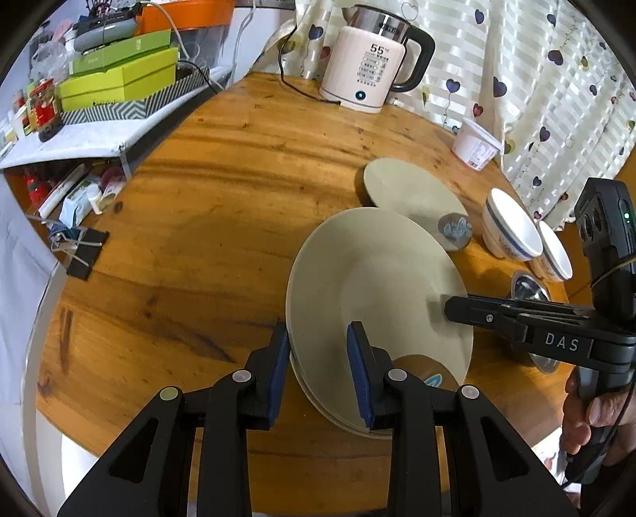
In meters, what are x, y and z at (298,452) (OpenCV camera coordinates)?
(-0.011, 0.116, 0.120)

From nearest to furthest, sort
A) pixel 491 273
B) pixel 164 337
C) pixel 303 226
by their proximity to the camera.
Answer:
pixel 164 337
pixel 303 226
pixel 491 273

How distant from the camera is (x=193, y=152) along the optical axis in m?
0.238

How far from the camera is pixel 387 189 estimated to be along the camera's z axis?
26.0 centimetres

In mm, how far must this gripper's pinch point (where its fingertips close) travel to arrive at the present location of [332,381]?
30

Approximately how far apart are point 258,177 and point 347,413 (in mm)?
224

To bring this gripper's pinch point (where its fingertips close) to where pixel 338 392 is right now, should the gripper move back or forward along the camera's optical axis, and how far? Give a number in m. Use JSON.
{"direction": "back", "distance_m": 0.021}

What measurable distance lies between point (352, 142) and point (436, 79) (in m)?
0.478

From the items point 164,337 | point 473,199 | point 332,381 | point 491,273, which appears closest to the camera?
point 332,381

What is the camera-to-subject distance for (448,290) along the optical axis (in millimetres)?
178

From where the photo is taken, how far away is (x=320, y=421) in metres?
0.135

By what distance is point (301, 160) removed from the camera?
0.880 feet

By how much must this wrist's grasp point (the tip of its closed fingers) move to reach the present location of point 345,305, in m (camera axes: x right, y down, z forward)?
(0.018, -0.011, 0.018)

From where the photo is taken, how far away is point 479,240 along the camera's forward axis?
28.3 centimetres

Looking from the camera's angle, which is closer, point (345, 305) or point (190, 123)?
point (345, 305)

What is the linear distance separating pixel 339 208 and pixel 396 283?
0.102 meters

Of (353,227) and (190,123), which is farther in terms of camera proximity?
(190,123)

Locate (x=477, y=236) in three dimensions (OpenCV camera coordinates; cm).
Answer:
(22.7, -4.3, 28.7)

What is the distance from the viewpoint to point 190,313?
5.94 inches

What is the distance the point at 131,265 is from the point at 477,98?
2.908 ft

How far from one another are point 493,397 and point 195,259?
295mm

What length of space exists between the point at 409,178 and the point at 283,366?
0.283 meters

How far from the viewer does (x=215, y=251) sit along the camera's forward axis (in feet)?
0.593

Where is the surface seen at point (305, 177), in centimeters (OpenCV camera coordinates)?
(-1.2, -9.7, 25.4)

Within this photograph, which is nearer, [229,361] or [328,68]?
[229,361]

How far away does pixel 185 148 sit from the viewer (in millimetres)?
240

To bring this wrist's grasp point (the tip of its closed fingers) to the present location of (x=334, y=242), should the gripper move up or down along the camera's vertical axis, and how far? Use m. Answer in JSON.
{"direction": "up", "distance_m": 0.050}
